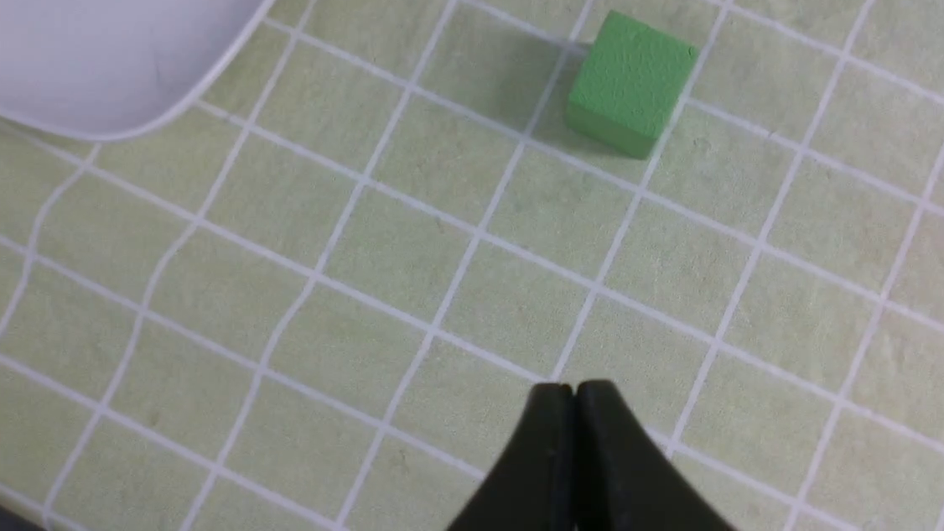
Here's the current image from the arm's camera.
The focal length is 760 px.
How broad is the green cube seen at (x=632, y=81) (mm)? 35 millimeters, roughly.
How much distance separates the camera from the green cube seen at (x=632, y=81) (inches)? Depth: 10.3 inches.
